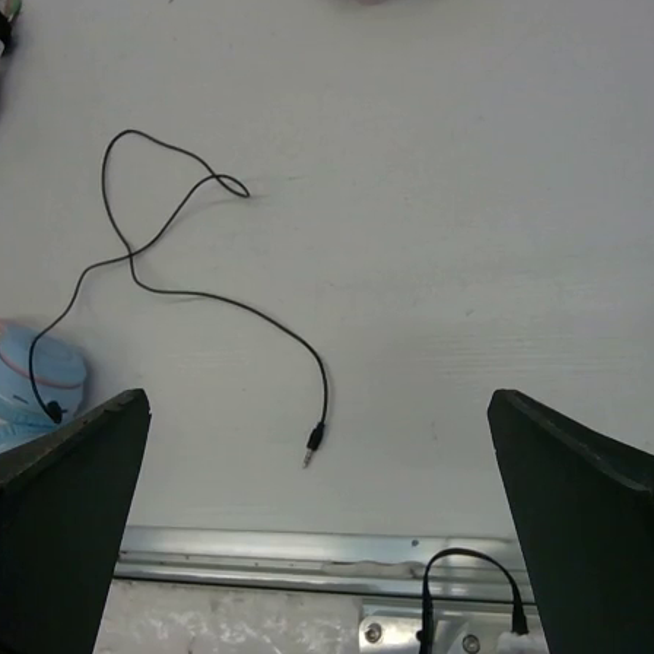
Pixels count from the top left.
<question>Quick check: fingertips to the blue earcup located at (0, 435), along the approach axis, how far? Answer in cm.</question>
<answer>12.7cm</answer>
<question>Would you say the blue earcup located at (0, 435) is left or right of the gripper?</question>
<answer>left</answer>
